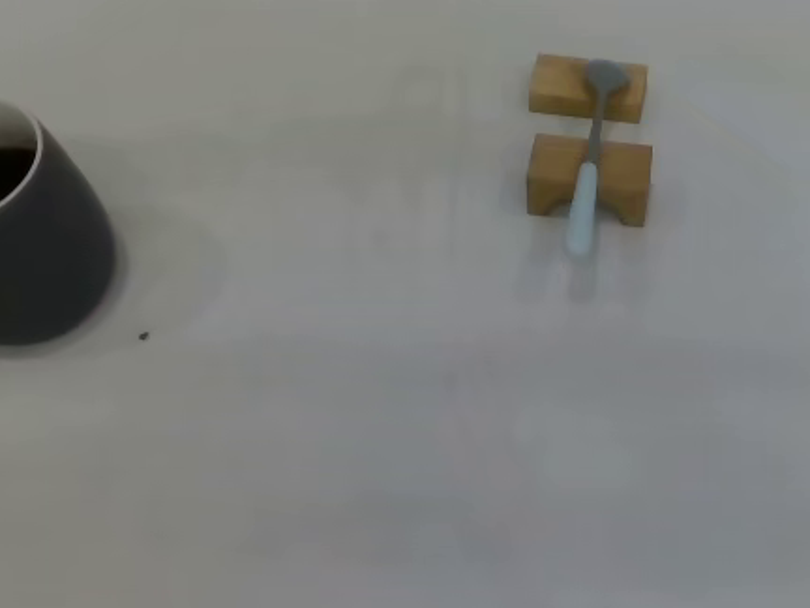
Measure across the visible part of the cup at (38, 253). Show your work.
Real size ≈ 10.5 cm
Edges: (38, 121), (38, 342)
Apparent size = 342 - 121 = 221 px
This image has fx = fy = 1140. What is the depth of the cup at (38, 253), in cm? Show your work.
Depth = focal length · real size / apparent size = 1140 · 10.5 / 221 = 54.2 cm
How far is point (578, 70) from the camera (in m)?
0.627
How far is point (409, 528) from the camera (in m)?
0.506
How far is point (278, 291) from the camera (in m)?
0.567
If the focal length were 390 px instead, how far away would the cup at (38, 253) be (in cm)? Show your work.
Depth = focal length · real size / apparent size = 390 · 10.5 / 221 = 18.5 cm
